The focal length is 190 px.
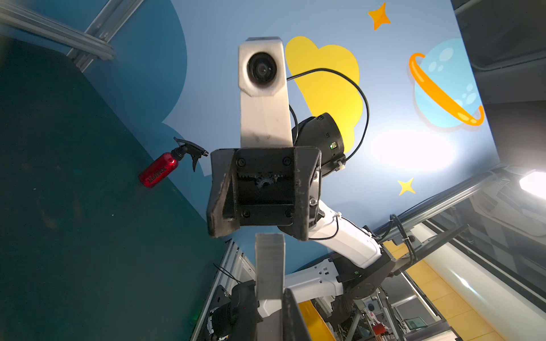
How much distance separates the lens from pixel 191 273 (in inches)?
19.33

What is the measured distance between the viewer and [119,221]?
406mm

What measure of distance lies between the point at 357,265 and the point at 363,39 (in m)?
0.537

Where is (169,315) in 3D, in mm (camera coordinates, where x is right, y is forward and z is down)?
(-207, 392, 256)

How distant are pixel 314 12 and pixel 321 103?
21.2cm

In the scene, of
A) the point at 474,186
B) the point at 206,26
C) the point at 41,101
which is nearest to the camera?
the point at 41,101

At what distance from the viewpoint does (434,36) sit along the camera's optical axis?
1.685 ft

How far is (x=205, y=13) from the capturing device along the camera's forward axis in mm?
495

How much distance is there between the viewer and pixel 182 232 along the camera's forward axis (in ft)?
1.759

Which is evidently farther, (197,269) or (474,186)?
(474,186)

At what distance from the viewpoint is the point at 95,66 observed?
1.736ft

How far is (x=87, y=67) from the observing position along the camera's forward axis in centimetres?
52.8

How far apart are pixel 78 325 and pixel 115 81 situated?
1.817 feet

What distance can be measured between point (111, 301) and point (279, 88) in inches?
16.41

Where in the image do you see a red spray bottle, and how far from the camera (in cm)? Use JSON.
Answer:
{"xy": [159, 169], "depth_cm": 48.1}

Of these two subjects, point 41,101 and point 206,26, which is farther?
point 206,26

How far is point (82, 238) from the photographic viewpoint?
0.336m

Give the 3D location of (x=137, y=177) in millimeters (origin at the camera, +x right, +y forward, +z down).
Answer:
(-350, 504, -13)
